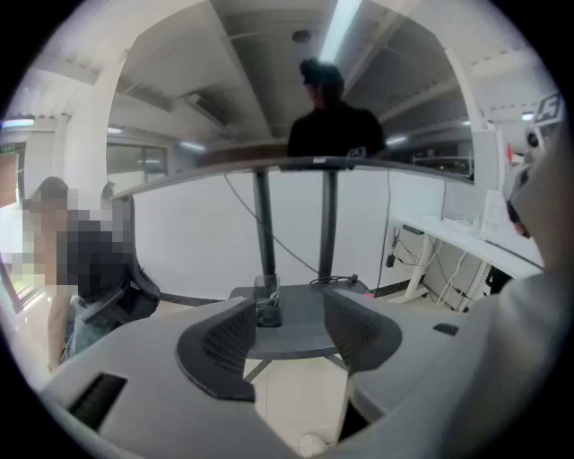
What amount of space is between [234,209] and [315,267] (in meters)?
0.660

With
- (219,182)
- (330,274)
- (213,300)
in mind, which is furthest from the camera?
(213,300)

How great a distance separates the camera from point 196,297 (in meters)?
0.970

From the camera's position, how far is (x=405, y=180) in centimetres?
75.6

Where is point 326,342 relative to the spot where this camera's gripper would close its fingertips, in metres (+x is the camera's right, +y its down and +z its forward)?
(0.087, 0.229, 0.156)

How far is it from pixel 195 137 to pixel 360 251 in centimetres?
103.3

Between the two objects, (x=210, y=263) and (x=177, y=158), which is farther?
(x=210, y=263)

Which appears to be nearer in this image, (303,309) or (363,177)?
(303,309)

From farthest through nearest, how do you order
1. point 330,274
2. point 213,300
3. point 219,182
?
point 213,300 > point 219,182 > point 330,274

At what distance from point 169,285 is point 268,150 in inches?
56.62

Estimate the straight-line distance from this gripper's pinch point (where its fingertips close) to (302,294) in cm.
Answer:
36.5

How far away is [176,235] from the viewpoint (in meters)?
0.818

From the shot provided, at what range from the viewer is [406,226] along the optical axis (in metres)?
0.706

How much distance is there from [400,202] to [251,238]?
1.068 metres

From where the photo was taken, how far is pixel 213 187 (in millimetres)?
743

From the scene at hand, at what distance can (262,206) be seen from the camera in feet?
1.273

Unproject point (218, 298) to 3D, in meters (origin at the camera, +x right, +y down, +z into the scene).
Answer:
(-0.579, 0.600, 0.977)

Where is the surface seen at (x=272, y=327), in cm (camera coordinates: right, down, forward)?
(-4.2, 27.1, 31.4)

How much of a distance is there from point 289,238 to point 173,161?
2.334 feet

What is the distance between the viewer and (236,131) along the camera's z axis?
0.654 feet

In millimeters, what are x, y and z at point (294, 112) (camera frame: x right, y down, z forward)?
(11, -198, 191)

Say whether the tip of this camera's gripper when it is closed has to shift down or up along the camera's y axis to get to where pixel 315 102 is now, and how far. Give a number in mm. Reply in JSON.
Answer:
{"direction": "up", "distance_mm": 272}

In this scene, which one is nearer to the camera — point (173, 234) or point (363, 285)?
point (363, 285)

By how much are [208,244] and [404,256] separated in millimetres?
1527

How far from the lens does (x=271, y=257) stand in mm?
447

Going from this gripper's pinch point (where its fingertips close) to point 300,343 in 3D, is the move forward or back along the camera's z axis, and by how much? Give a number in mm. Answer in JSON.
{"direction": "forward", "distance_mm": 159}

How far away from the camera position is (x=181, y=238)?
0.827m
